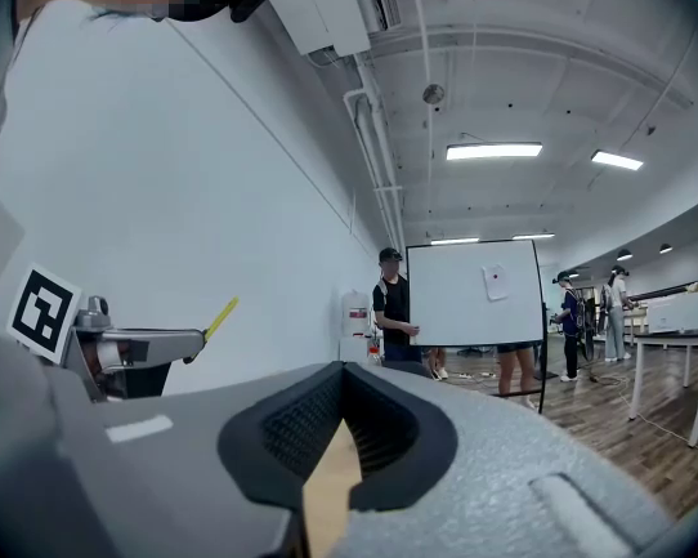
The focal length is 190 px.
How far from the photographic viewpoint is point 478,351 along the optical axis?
4.123m

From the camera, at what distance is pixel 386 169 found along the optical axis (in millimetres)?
2015

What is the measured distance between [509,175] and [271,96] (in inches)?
155.90

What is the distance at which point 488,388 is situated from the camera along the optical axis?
2.104 metres

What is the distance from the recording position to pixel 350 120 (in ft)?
6.490

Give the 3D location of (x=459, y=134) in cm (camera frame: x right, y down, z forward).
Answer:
(157.7, -202.8, 214.8)

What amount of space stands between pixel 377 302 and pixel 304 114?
1803 mm

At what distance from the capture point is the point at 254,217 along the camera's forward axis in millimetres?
883

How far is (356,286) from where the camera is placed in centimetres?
251.5

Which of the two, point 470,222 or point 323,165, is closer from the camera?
point 323,165

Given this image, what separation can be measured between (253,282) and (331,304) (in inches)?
37.45

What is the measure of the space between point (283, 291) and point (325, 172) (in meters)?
1.261

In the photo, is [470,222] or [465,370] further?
[470,222]

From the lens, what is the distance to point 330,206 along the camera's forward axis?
1.820 m

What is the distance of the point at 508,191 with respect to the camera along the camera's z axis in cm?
313.2

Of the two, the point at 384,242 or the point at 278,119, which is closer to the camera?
the point at 278,119

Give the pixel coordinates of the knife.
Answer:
(219, 318)

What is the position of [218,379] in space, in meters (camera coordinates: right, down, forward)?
(-0.515, 0.405, 0.642)
